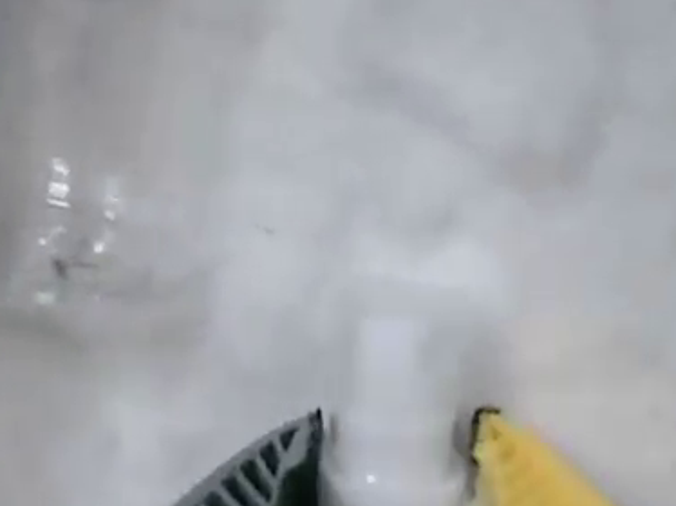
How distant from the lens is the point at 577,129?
118mm

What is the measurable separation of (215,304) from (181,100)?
34 mm

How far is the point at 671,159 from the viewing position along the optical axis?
0.112m

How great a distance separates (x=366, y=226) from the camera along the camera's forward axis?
0.431 ft

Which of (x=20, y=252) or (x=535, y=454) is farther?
(x=20, y=252)

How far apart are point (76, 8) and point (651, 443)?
4.57 inches

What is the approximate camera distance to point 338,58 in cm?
13.0

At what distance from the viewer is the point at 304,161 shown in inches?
5.27

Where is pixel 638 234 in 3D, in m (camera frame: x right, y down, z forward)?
(0.043, -0.003, 0.115)

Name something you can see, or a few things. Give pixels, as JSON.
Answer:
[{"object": "clear bottle", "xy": [33, 228]}]

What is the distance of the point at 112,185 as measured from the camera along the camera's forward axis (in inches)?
5.73

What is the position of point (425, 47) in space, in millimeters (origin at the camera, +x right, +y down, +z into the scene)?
(13, -31, 125)

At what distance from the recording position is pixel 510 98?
4.75 inches

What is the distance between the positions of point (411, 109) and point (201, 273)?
4.6 centimetres

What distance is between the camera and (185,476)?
0.483 ft

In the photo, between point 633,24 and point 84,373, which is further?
point 84,373

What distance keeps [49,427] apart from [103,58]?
6.8 cm
